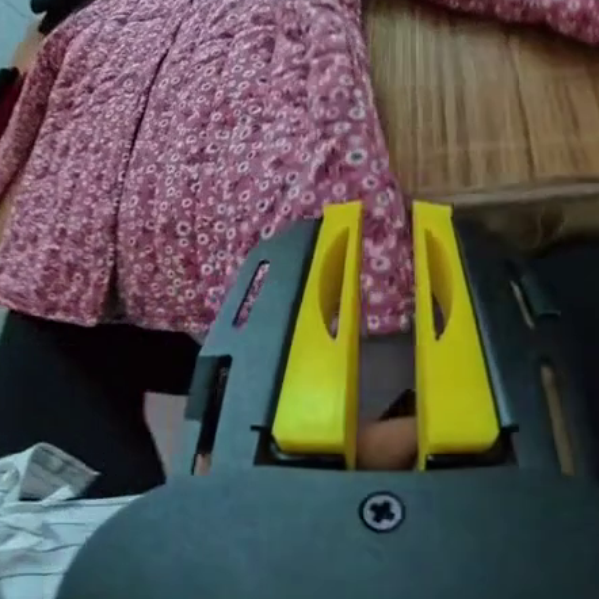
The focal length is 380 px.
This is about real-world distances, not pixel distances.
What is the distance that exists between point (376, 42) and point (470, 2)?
0.350 feet

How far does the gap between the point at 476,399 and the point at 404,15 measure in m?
0.400

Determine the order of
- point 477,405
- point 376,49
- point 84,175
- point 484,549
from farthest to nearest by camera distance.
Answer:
point 84,175 → point 376,49 → point 477,405 → point 484,549

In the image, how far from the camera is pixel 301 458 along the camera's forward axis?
2.74 inches

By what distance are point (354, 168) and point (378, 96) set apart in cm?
9.2

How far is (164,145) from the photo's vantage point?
0.394 metres

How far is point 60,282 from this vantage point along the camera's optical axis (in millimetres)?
477

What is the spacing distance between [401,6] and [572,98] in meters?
0.213

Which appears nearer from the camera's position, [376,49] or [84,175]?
[376,49]

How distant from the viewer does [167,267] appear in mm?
385

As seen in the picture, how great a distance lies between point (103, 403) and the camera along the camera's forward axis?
570 millimetres

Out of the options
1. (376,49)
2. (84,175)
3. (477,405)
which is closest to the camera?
(477,405)

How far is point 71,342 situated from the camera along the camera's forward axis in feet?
1.859

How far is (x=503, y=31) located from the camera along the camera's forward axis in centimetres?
25.8

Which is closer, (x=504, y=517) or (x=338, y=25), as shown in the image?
(x=504, y=517)

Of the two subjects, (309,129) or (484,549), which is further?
(309,129)

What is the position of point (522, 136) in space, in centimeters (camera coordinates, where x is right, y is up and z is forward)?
(17.1, 12.5, 24.1)

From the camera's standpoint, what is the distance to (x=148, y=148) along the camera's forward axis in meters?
0.403

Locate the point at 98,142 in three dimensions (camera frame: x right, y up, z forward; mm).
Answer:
(-283, 194, 462)

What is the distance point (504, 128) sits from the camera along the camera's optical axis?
0.249 m

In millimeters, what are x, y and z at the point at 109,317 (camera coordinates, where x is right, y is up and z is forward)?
(-238, -29, 460)

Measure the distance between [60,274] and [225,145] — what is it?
12.08 inches
